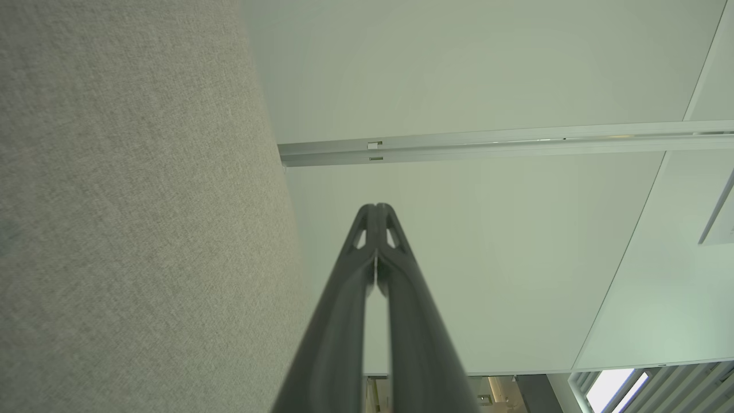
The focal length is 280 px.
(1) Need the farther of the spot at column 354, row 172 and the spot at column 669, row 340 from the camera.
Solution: the spot at column 669, row 340
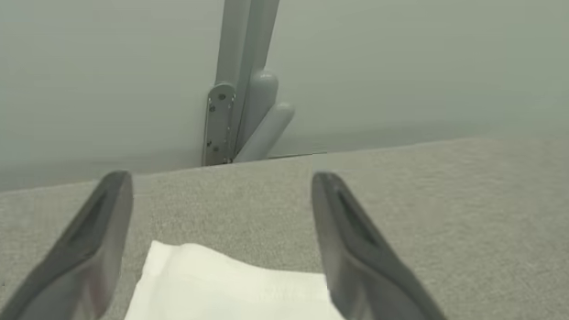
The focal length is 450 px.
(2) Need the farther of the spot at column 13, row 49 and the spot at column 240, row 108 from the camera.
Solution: the spot at column 240, row 108
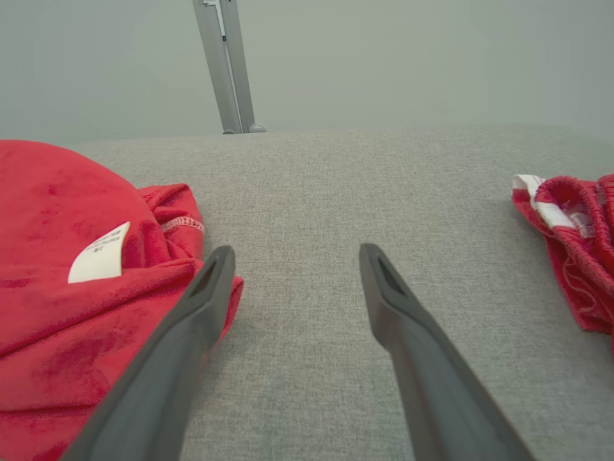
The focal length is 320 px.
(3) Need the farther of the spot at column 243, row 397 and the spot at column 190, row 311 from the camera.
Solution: the spot at column 243, row 397
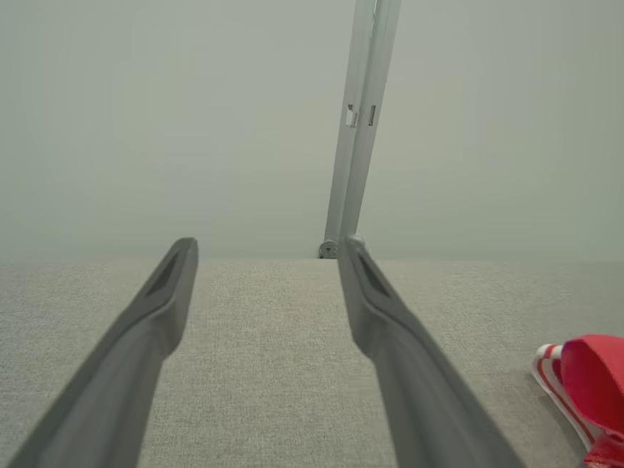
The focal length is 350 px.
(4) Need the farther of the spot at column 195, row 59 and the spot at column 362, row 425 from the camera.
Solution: the spot at column 195, row 59
